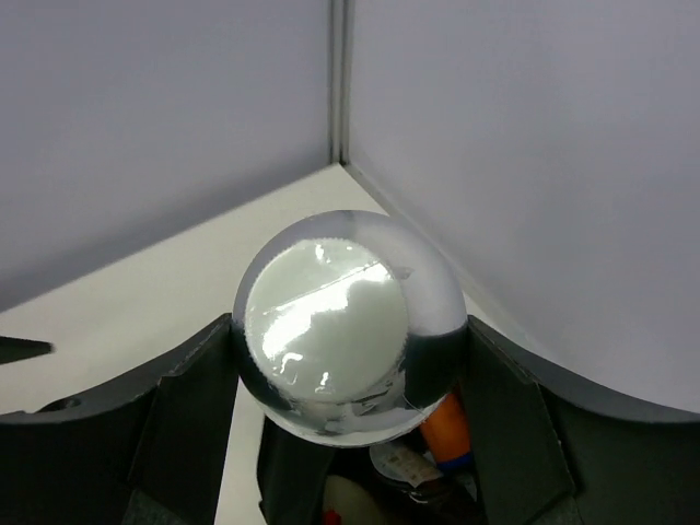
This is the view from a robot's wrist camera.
the surface at (488, 335) observed depth: 11.8 cm
camera depth of the small silver bottle at (339, 317): 10.4 cm
farther target (the surface at (240, 395), the surface at (271, 345)): the surface at (240, 395)
distance camera to the surface at (164, 429): 8.6 cm
the surface at (383, 340) range from camera: 10.2 cm
